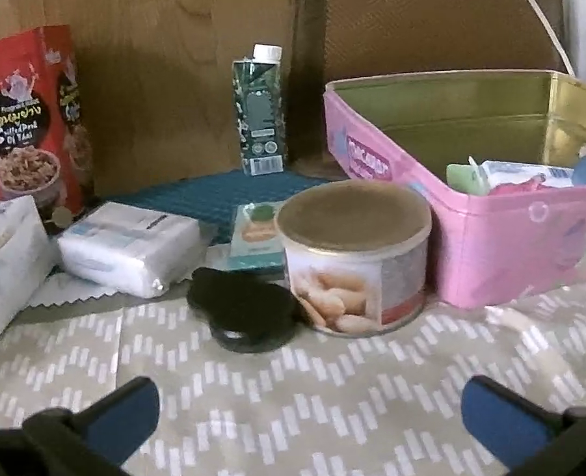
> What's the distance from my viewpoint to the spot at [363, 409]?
8 inches
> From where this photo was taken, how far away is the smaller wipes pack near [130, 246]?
11 inches
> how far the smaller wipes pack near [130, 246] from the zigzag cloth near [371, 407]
7 inches
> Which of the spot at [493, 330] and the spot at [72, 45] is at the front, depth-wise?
The spot at [493, 330]
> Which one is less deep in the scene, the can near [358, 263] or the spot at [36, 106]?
The can near [358, 263]
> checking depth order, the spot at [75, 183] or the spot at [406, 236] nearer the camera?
The spot at [406, 236]
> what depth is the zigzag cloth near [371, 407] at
8 inches
